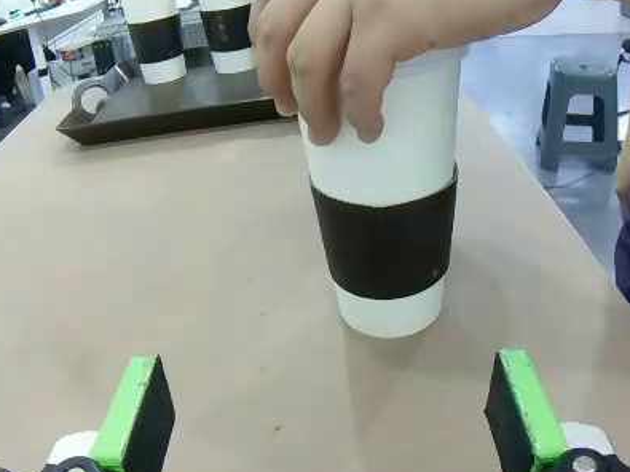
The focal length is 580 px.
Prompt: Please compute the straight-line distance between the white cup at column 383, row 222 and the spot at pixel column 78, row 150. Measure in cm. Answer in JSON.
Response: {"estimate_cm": 47.0}

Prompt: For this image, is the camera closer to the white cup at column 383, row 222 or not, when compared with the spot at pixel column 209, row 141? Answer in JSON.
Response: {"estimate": true}

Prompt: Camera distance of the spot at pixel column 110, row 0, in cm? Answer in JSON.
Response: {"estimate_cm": 235.8}

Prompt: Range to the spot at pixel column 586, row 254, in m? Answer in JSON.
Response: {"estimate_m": 0.353}

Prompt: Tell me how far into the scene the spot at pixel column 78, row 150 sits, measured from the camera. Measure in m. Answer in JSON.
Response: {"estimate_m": 0.617}

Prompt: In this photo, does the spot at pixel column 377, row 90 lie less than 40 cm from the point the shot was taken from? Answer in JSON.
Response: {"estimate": true}

